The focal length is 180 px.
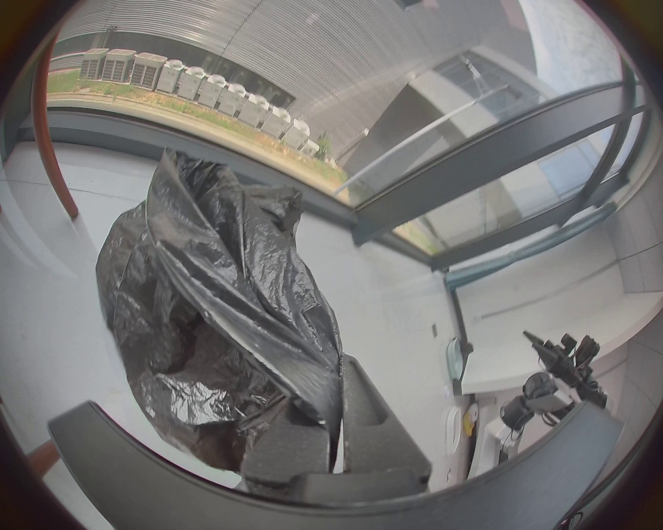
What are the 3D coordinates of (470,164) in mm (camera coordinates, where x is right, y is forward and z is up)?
(488, 471, 353)

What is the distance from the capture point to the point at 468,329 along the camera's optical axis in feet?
7.028

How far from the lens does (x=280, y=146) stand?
48.9 centimetres

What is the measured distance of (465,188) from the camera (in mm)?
491

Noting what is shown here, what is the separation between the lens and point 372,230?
759 millimetres

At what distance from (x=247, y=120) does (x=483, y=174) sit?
755mm

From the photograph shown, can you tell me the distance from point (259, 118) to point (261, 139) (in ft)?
0.208

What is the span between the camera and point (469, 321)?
2151 mm

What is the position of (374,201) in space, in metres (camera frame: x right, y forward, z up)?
(0.196, 0.760, 0.286)

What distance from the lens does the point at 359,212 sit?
2.651ft

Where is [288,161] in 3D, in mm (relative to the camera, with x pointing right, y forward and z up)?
(-139, 529, 342)

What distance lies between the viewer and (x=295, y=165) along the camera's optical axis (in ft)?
1.814

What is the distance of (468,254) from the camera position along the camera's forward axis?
1549 millimetres

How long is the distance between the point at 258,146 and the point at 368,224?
0.531m

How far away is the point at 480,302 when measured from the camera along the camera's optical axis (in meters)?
2.080
